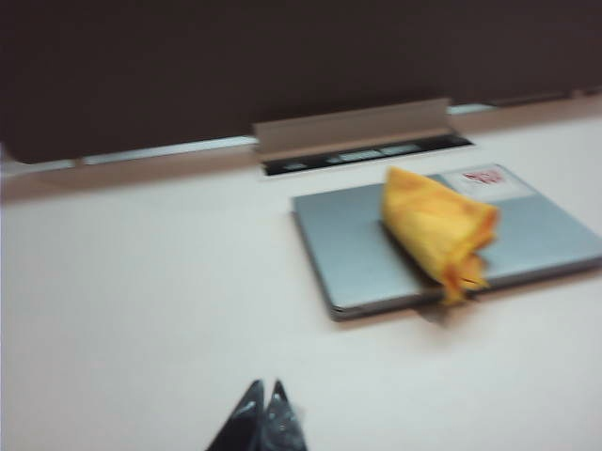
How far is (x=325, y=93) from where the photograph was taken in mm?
771

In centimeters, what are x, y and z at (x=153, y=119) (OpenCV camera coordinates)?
(-26.6, -18.4, 73.6)

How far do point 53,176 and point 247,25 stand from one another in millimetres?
418

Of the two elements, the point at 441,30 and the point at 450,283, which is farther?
the point at 441,30

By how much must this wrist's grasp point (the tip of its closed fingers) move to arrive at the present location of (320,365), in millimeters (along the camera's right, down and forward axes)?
(19, 88, 294)

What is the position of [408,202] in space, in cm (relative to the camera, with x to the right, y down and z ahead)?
(11.2, -2.7, 48.0)

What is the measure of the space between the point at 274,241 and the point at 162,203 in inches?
8.23

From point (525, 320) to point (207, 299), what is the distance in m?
0.33

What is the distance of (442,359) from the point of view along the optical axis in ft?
1.27

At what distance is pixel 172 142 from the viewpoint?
0.77 metres

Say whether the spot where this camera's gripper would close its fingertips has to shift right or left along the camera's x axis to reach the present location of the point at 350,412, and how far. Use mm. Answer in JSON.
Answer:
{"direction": "right", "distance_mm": 43}

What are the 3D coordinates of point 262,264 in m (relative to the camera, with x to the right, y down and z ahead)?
(-0.055, 0.046, 0.512)

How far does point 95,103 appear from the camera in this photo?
0.70 metres

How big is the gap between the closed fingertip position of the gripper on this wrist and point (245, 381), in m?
0.30

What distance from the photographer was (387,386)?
36.7 cm

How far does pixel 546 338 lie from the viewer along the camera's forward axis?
0.40 meters

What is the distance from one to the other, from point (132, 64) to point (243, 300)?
1.475 feet

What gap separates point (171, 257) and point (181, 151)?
0.32m

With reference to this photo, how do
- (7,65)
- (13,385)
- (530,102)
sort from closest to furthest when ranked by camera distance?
(13,385)
(7,65)
(530,102)

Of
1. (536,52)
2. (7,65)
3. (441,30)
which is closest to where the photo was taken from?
(7,65)

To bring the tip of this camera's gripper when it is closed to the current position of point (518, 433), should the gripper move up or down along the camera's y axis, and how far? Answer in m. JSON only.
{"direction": "down", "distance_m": 0.120}

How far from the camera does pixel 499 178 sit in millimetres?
610

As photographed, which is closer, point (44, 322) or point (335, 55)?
point (44, 322)

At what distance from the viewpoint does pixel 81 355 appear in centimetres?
41.4

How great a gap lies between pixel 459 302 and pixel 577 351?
109 mm

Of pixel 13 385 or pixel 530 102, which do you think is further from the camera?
pixel 530 102

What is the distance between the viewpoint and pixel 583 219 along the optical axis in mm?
550
